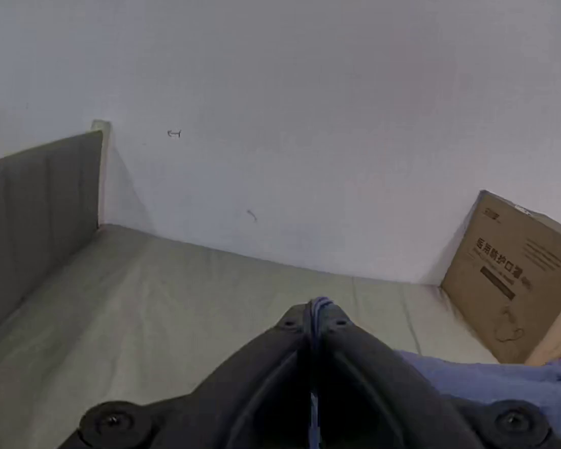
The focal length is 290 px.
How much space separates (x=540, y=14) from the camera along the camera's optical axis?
676 mm

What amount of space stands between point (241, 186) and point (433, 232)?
807 millimetres

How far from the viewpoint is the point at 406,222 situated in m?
1.08

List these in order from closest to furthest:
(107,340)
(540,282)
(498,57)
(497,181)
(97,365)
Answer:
1. (97,365)
2. (107,340)
3. (540,282)
4. (498,57)
5. (497,181)

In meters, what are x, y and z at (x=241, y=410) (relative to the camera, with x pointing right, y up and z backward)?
(-0.010, -0.044, -0.059)

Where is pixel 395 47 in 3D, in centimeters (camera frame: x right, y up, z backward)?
(39.0, 60.6, -81.0)

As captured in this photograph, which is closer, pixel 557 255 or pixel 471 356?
pixel 557 255

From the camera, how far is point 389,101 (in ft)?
2.92

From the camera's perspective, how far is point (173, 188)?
1000 millimetres

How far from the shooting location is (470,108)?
89.3cm

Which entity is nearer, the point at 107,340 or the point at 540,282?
the point at 107,340

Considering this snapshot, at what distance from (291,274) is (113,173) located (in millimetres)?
765

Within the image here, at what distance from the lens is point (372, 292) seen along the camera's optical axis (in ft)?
3.49

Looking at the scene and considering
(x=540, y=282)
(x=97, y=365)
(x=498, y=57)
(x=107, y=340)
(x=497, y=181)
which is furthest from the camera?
(x=497, y=181)

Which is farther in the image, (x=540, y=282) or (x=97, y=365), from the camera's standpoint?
(x=540, y=282)

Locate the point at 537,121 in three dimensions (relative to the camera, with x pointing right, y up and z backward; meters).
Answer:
(1.167, 0.437, -0.895)

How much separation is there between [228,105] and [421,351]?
100.7 cm

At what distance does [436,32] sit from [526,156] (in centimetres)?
72.4

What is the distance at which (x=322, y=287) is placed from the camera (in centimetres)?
102.8

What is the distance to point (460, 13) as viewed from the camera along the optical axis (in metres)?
0.73

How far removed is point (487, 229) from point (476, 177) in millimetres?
228

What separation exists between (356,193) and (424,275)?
1.767 feet

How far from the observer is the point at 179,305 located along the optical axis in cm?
76.5
